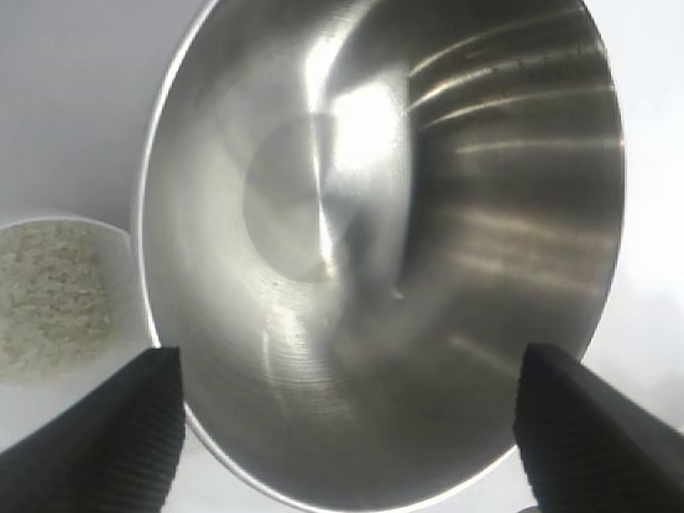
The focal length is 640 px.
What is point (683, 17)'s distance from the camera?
16.27 inches

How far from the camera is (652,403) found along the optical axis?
1.670ft

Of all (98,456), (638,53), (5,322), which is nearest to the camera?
(98,456)

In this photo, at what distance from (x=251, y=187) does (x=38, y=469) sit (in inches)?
8.21

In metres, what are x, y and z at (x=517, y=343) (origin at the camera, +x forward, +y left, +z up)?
(0.275, -0.076, -0.038)

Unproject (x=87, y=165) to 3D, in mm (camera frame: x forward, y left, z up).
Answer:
(246, 98, 35)

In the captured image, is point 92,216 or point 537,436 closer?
point 537,436

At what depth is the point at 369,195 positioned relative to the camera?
307 mm

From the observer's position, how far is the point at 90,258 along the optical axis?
0.802 ft

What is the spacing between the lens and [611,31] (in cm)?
37.8

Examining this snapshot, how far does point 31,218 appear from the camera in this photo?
232 millimetres

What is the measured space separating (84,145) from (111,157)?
11mm

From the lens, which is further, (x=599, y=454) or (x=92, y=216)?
(x=92, y=216)

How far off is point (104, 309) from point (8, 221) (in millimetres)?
48

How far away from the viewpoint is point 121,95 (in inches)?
9.77

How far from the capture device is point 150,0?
254mm

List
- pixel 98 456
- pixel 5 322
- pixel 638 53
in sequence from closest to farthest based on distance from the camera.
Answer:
pixel 98 456 → pixel 5 322 → pixel 638 53

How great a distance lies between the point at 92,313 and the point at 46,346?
2.0cm

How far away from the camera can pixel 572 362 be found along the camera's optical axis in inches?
4.25

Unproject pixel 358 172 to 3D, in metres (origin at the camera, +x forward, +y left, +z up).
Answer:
(0.302, -0.008, 0.041)

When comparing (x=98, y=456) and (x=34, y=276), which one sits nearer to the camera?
(x=98, y=456)

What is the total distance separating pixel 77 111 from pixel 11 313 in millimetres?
79

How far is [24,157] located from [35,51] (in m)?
0.040
